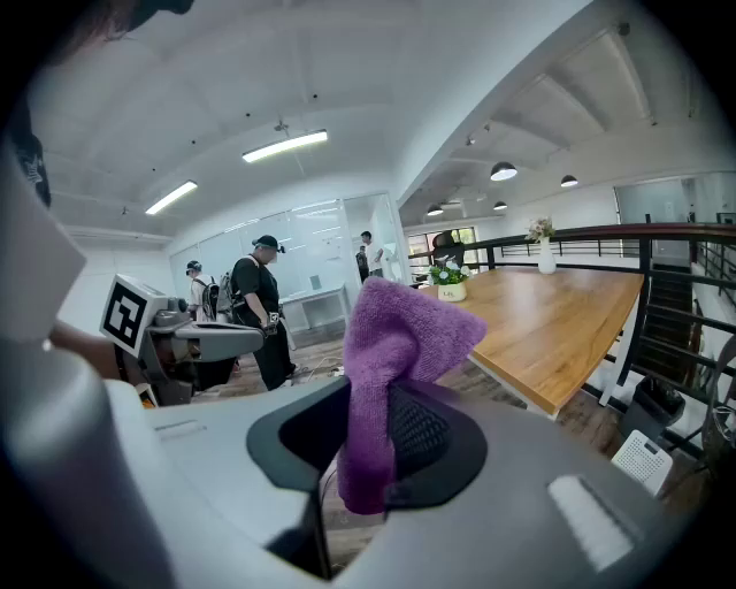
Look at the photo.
Query: What's the depth of the spot at pixel (384, 222) in this frame?
Result: Maybe 360cm.
Query: distance camera the potted plant at (445, 282)
Result: Approximately 74cm.
Query: The spot at pixel (487, 300) or the spot at pixel (335, 310): which one is nearer the camera?
Result: That's the spot at pixel (487, 300).
Query: What is the depth value of the spot at pixel (261, 155)?
Result: Looks like 189cm.
Query: Distance of the spot at pixel (297, 203) from the lens?
Result: The spot at pixel (297, 203) sits about 311cm away.
Query: The spot at pixel (229, 192) is how far from the camera?
Result: It's 284cm away.
Query: In three-dimensional space, how far apart are the spot at pixel (229, 192) and the potted plant at (445, 282)?
Result: About 451cm apart.
